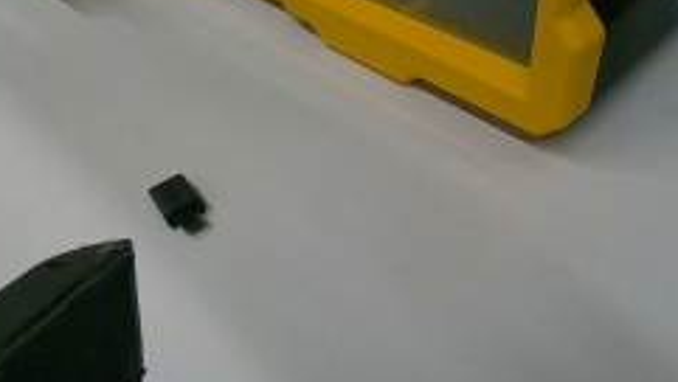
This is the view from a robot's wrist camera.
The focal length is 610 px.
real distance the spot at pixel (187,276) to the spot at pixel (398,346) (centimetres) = 7.8
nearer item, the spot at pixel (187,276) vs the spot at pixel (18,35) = spot at pixel (187,276)
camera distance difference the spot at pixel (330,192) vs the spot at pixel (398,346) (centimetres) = 4.7
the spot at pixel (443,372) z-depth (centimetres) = 17.6
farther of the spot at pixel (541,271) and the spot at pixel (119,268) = spot at pixel (541,271)
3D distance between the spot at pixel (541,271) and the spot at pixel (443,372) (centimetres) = 4.8
